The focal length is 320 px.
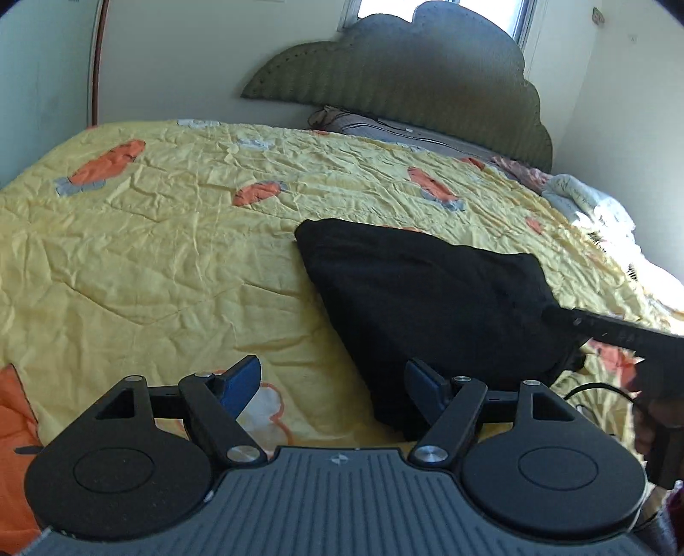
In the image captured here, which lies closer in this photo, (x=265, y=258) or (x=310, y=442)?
(x=310, y=442)

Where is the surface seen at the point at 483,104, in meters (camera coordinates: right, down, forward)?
(0.824, -1.041, 1.461)

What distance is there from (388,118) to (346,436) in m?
1.59

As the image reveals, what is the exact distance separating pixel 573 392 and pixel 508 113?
6.277 feet

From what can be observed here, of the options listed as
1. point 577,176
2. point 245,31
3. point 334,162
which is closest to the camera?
point 334,162

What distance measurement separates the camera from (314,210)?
1.270 feet

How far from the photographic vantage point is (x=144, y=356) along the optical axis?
6.99 inches

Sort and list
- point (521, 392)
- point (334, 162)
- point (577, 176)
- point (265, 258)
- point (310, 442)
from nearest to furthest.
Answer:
1. point (521, 392)
2. point (310, 442)
3. point (265, 258)
4. point (334, 162)
5. point (577, 176)

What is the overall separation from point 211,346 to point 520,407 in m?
0.18

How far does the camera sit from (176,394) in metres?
0.09

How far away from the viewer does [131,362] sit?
0.17m

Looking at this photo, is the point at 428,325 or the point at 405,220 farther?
the point at 405,220

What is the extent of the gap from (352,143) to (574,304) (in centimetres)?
60.4

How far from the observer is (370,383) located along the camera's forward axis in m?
0.19

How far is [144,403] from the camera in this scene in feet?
0.24

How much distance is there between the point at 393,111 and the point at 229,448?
5.428 ft

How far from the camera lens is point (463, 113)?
148.5 cm

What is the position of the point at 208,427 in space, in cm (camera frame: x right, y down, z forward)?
(-3.2, 3.5, 6.9)

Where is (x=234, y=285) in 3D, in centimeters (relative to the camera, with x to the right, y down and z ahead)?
(-8.4, -0.2, 25.1)

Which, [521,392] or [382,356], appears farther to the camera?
[382,356]

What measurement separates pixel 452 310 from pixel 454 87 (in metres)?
1.65

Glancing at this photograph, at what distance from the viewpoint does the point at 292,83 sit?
120.6 centimetres

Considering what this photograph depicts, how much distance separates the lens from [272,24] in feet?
3.33
